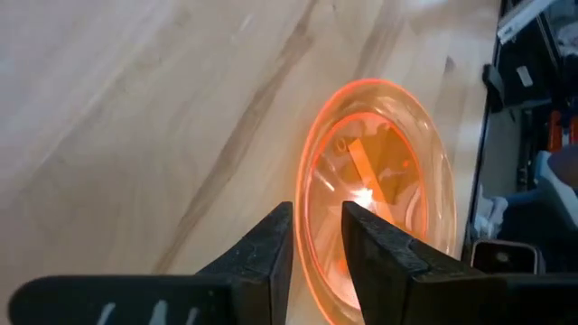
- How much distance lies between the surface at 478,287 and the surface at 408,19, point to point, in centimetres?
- They're about 26.2 centimetres apart.
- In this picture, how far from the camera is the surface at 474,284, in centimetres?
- About 3.8 centimetres from the camera.
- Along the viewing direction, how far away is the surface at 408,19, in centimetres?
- Somewhere near 24.6 centimetres.
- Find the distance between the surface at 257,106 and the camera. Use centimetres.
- It's about 14.0 centimetres away.
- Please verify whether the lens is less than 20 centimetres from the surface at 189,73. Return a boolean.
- True
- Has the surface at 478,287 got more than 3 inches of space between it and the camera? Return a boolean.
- False
